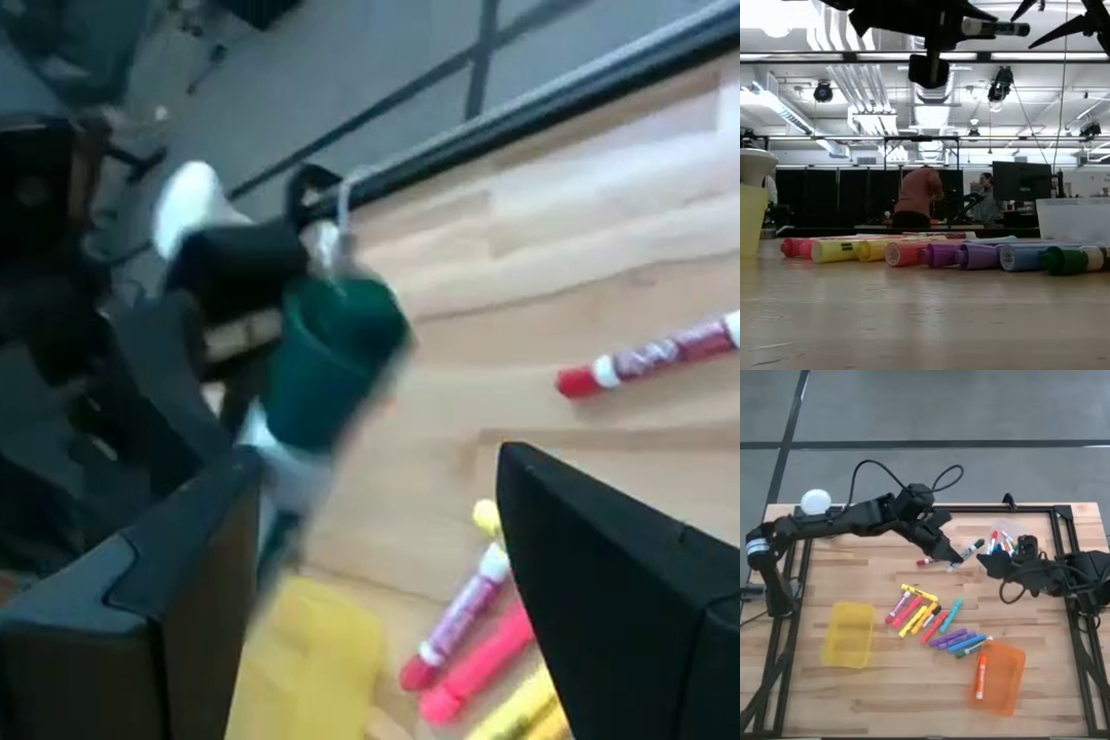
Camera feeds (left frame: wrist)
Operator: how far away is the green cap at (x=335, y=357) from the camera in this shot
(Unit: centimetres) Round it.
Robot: About 9cm.
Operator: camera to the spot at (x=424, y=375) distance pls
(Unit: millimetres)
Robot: 535mm, roughly.
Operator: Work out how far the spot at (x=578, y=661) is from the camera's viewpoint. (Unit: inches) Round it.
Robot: 3in.
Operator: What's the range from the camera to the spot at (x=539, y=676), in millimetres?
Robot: Approximately 371mm.
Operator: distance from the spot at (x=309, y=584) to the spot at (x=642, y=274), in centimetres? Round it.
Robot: It comes to 35cm.
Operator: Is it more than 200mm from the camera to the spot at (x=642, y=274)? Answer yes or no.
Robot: yes
